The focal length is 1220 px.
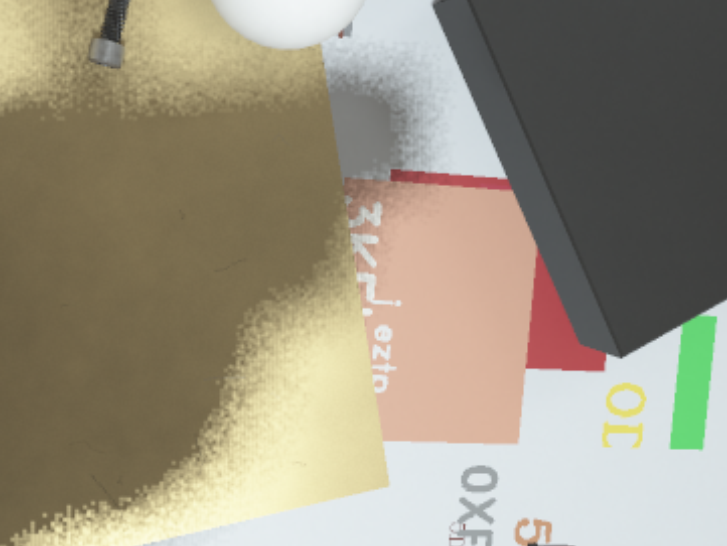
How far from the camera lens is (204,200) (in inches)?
13.29

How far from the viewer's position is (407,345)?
35.8 cm

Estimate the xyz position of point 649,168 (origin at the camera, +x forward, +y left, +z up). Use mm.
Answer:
(343, -79, 29)

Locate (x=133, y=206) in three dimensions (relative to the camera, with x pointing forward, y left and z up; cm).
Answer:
(33.2, 6.3, 1.8)

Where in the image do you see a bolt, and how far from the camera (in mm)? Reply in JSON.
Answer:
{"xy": [119, 3], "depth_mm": 319}

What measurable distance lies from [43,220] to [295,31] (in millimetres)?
86

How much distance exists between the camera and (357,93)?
0.347 meters

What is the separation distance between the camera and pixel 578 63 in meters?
0.334

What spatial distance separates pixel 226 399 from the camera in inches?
13.57

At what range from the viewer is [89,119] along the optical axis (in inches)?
12.86

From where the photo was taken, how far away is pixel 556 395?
1.224ft

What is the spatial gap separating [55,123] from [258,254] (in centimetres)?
6.6

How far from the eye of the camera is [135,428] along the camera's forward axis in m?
0.338
